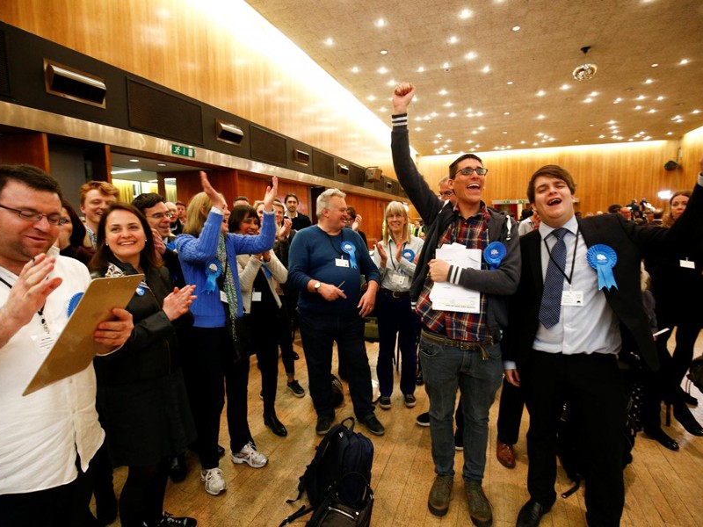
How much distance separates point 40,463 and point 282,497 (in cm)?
139

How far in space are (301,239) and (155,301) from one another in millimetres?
1253

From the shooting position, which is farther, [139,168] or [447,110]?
[447,110]

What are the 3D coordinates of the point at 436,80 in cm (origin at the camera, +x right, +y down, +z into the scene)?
(214, -462, 859)

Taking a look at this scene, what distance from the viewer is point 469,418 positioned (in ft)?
6.20

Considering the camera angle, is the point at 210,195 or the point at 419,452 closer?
the point at 210,195

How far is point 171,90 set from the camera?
15.3 feet

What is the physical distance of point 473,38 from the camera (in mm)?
6634

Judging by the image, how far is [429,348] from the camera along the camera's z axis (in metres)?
1.88

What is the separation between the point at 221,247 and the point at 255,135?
4.84 m

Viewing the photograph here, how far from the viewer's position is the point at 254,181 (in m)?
6.74

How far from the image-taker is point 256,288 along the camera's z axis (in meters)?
2.78

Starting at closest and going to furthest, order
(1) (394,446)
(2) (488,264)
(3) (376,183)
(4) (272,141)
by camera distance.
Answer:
(2) (488,264) < (1) (394,446) < (4) (272,141) < (3) (376,183)

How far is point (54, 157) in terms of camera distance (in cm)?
357

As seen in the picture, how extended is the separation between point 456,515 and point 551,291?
4.42 feet

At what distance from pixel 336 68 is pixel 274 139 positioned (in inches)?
109

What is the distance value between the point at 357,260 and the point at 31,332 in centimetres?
200

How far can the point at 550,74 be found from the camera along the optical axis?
8228 millimetres

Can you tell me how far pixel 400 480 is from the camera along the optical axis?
7.16 feet

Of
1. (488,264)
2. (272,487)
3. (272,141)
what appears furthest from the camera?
(272,141)

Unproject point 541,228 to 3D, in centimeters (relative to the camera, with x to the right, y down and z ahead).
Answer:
(99, -18, 176)

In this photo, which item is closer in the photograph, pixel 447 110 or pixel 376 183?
pixel 447 110

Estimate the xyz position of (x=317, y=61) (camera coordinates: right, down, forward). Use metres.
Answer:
(-0.77, -4.64, 7.83)
